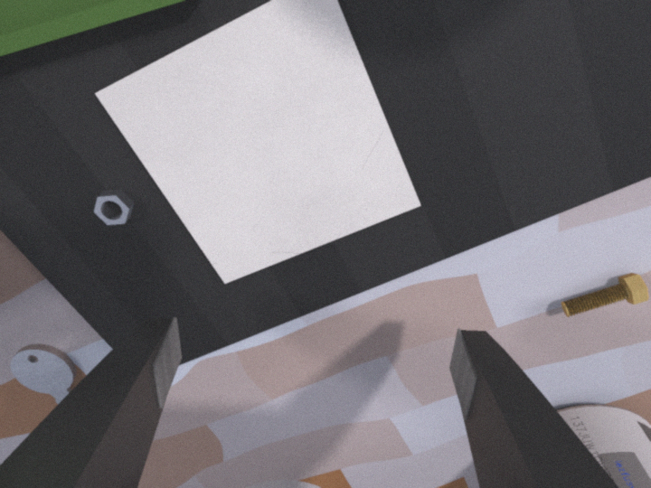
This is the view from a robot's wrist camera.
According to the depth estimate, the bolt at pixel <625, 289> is 17.0 centimetres from the camera.
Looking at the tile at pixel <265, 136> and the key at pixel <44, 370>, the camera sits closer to the tile.
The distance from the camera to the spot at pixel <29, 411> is 21.0 centimetres.
